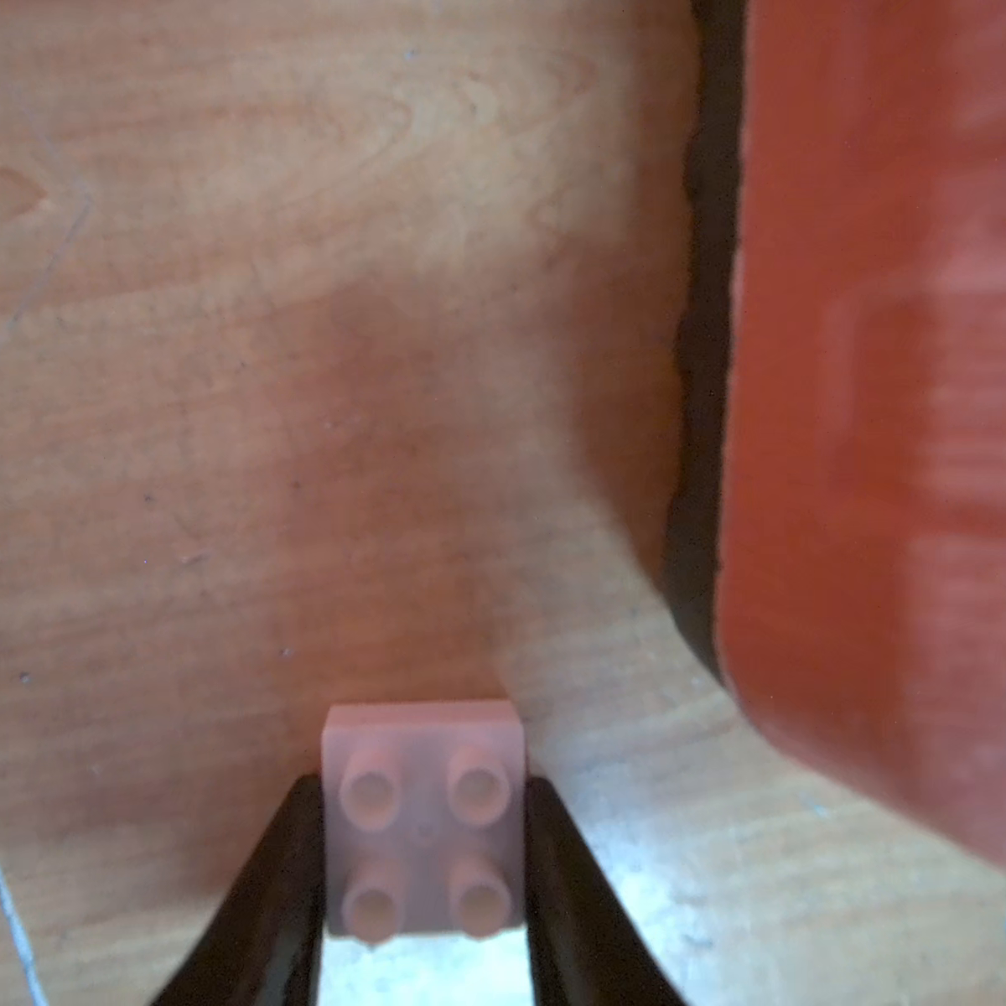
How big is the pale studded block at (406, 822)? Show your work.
True span ≈ 3.0 cm
Edge pixels: (325, 825), (522, 819)
Apparent span = sqrt((522 - 325)^2 + (825 - 819)^2) = 197 px
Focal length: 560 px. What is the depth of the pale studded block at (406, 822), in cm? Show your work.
Distance from the camera = focal length * true span / apparent span = 560 * 3.0 / 197 = 8.5 cm
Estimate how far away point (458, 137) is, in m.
0.090
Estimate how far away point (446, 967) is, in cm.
9.5
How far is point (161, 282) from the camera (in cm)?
9.0
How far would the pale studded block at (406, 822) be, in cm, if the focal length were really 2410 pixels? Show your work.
Distance from the camera = focal length * true span / apparent span = 2410 * 3.0 / 197 = 36.7 cm
